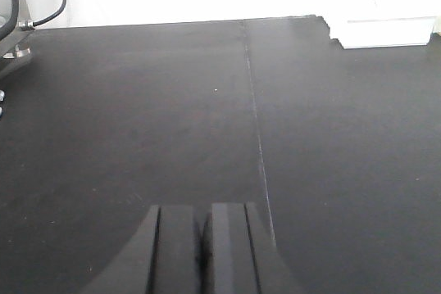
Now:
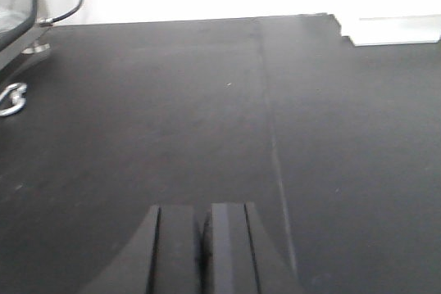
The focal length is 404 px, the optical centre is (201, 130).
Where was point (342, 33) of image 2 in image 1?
[331, 36]
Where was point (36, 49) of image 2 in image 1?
[17, 54]
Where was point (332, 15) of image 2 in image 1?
[320, 17]
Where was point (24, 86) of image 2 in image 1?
[1, 94]
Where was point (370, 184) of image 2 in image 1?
[360, 196]
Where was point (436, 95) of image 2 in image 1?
[426, 100]
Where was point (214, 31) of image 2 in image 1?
[201, 34]
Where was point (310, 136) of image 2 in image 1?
[298, 144]
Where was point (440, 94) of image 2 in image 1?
[430, 99]
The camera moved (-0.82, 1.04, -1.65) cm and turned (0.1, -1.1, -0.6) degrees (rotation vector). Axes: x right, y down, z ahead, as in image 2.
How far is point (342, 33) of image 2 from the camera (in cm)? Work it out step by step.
In image 1: (331, 36)
Lens distortion: small
Corrected for the turn = (331, 36) rotated by (-0.1, 1.1, 0.6) degrees = (341, 38)
Disparity in y = 38 - 33 = 5 px, too small to triangulate
Depth ≈ 69.8 cm
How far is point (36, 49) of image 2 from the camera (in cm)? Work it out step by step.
In image 1: (17, 54)
Lens distortion: small
Corrected for the turn = (17, 54) rotated by (-0.1, 1.1, 0.6) degrees = (27, 54)
Disparity in x = 27 - 36 = -9 px, too small to triangulate
Depth ≈ 73.4 cm
